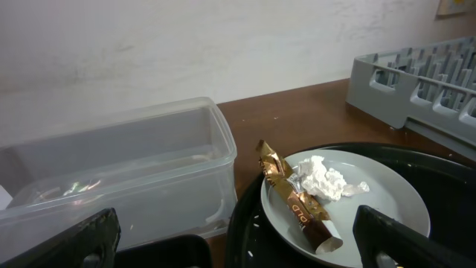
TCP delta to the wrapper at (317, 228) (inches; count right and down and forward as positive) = [3, 5, 5]
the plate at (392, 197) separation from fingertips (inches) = 12
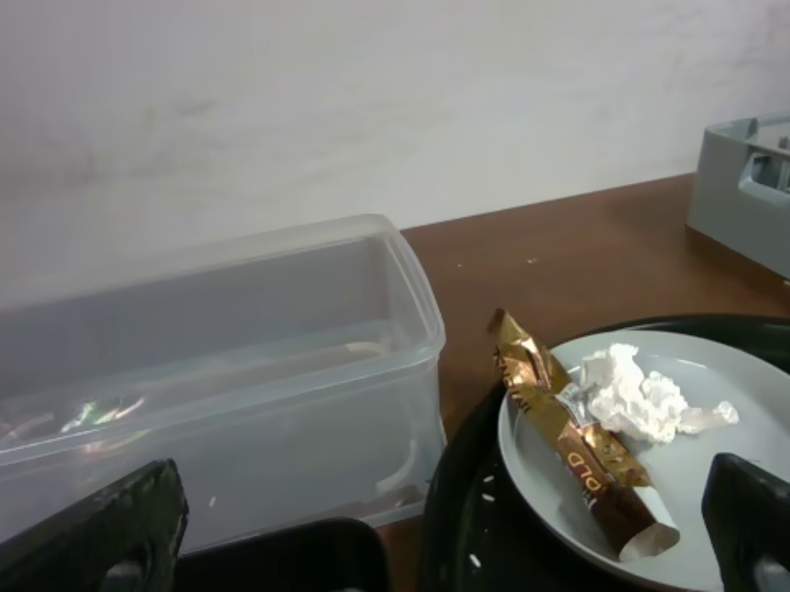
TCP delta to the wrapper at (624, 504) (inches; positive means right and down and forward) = [3, 5, 5]
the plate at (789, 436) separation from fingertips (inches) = 12
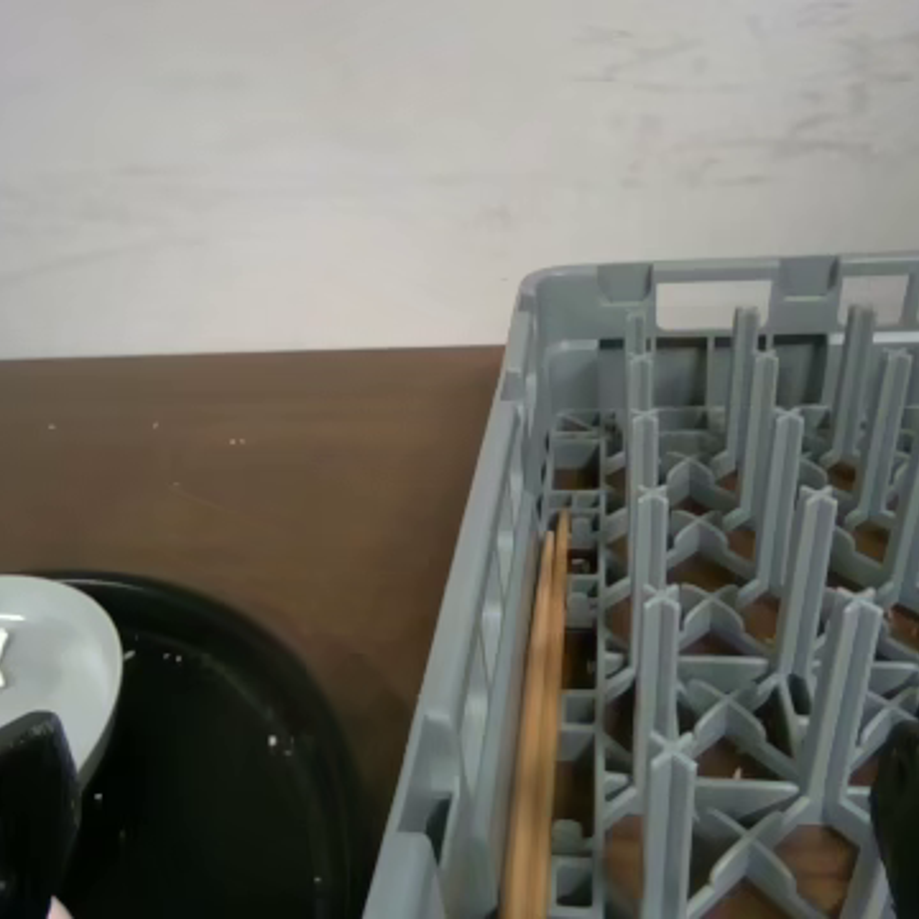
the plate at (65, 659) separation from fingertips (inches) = 12
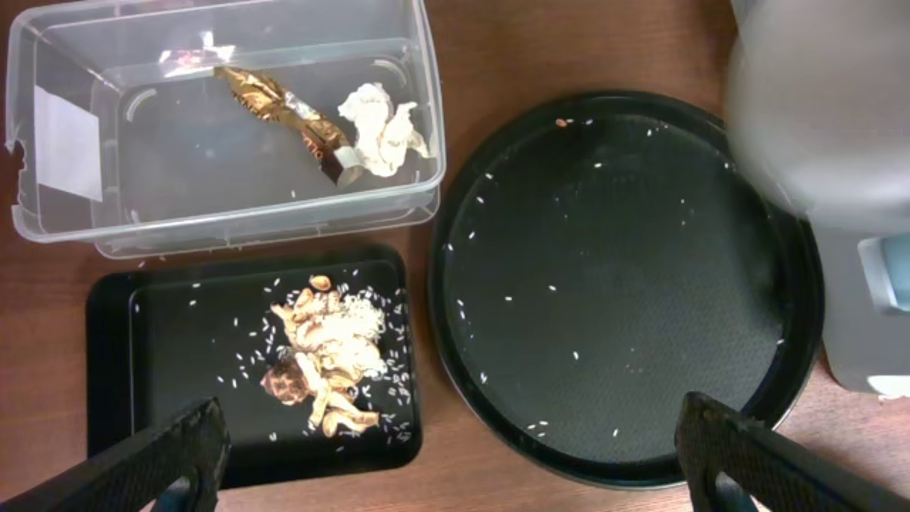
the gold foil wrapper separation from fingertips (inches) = 16
